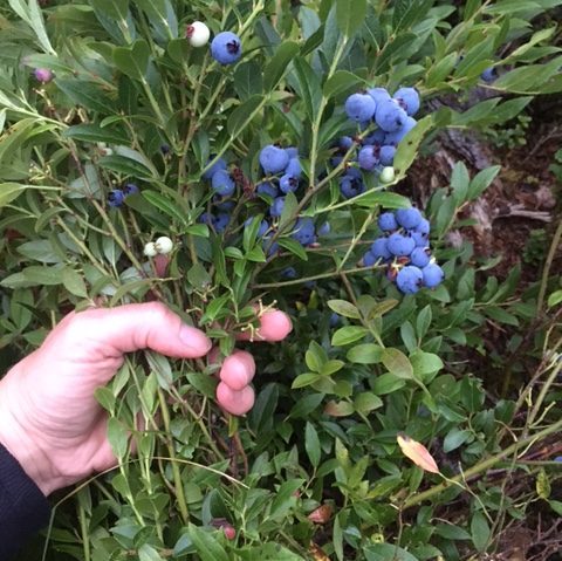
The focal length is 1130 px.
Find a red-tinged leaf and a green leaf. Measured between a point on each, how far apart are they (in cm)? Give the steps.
Red-tinged leaf: pixel (417, 453), depth ≈ 48.7 cm
Green leaf: pixel (96, 134), depth ≈ 45.2 cm
Gap across the image ≈ 18.8 cm
Depth gap = 48.7 - 45.2 = 3.5 cm
Distance = √(gap across the image² + depth gap²) = √(18.8² + 3.5²) = 19.1 cm
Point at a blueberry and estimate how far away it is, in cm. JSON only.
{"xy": [226, 48], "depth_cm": 43.0}
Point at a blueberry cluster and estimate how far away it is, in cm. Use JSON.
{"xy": [405, 251], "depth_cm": 48.3}
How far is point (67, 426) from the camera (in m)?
0.567
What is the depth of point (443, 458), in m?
0.565
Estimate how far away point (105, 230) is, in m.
0.508
